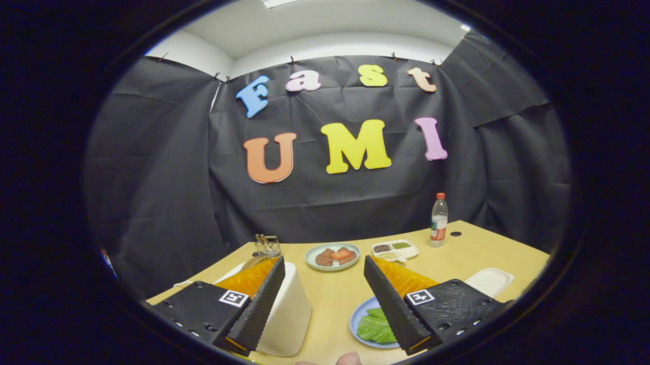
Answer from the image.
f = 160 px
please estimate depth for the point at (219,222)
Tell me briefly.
Close to 0.79 metres.

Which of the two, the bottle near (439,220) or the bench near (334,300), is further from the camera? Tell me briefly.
The bottle, it's more distant.

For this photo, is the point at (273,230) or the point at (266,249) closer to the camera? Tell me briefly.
Going with the point at (266,249).

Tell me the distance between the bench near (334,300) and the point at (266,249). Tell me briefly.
Around 0.33 metres.

